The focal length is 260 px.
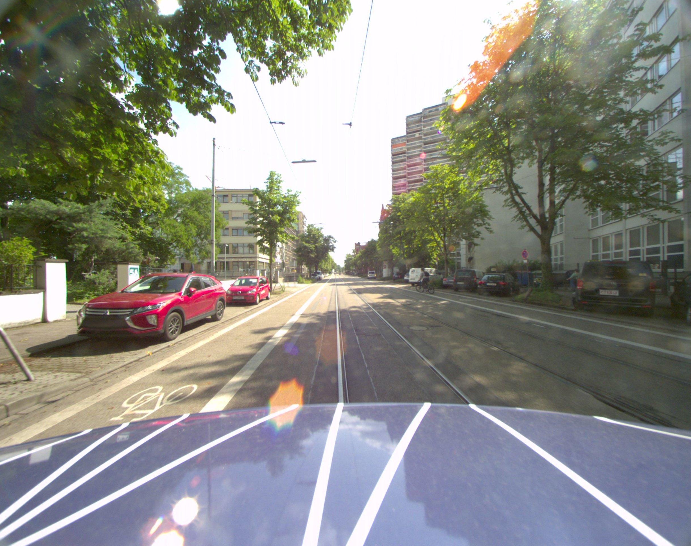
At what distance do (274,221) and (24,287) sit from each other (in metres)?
10.8

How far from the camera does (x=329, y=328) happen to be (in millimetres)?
7667

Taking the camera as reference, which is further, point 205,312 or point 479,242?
point 479,242

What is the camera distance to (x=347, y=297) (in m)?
16.4

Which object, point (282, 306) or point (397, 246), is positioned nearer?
point (282, 306)

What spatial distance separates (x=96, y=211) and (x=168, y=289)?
11086 millimetres

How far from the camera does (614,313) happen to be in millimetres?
10065

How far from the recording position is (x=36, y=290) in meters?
7.52

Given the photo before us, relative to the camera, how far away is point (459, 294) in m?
17.9

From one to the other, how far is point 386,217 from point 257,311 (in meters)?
32.2

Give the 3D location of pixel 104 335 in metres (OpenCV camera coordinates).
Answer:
(-4.94, 1.27, 5.15)

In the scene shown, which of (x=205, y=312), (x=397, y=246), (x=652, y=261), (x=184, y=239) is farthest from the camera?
(x=397, y=246)

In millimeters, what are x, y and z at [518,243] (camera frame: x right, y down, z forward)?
(20910, -3580, 31623)

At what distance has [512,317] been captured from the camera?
9271mm

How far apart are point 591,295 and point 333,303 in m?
10.3

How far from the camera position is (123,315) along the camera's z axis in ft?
17.4

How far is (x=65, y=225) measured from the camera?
43.8ft

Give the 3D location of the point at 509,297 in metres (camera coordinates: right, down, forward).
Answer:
(9.70, 1.43, 15.43)

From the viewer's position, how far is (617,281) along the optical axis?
28.5 feet

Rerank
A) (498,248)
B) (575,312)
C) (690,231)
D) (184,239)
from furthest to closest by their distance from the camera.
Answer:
(498,248), (184,239), (690,231), (575,312)

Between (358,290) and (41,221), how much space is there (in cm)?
2007

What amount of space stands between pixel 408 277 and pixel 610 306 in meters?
26.7

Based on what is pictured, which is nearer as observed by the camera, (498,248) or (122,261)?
(122,261)
